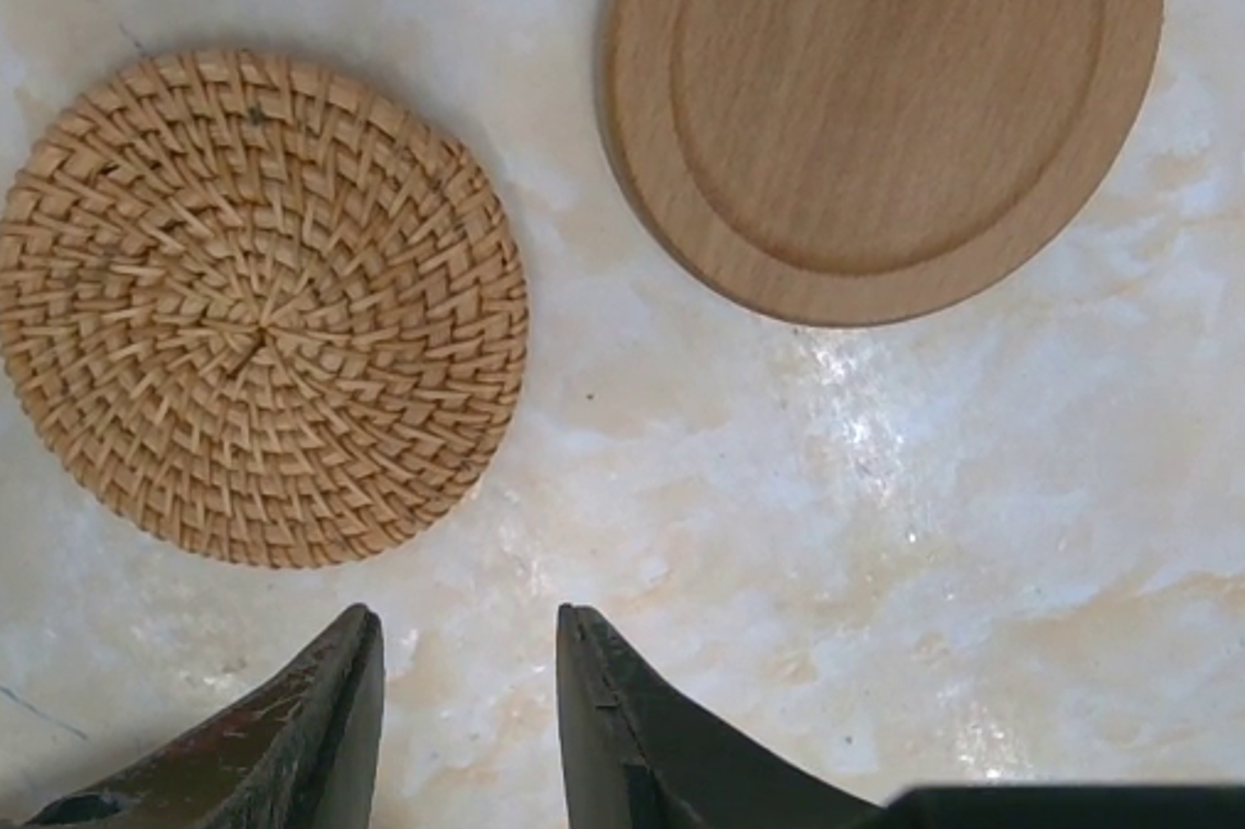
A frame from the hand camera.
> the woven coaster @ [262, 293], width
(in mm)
Roughly 98 mm
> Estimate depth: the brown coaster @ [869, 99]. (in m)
Roughly 0.160 m
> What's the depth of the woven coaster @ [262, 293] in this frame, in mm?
Roughly 178 mm
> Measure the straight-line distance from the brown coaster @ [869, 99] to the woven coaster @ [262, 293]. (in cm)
Roughly 11.1 cm
